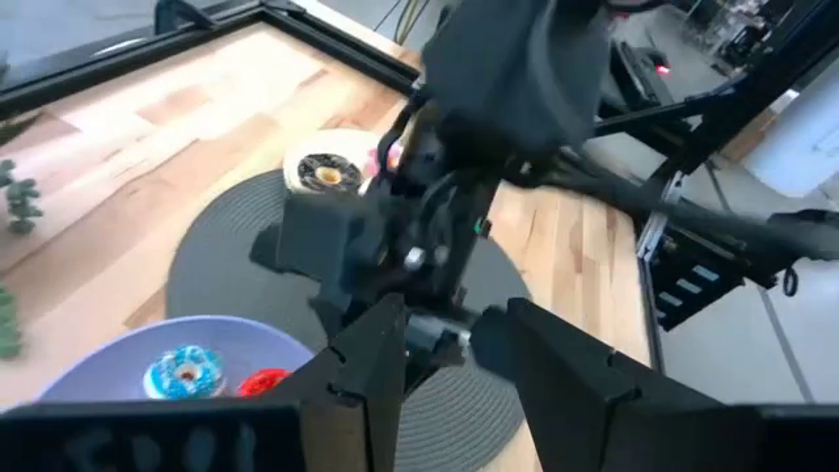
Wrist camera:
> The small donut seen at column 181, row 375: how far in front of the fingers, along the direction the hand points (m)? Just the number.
0.153
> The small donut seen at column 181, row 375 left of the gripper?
Yes
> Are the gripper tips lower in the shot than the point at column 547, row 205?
Yes
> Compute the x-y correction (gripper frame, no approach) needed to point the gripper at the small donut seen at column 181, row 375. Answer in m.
left 0.183, down 0.138
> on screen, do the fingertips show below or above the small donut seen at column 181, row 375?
Above
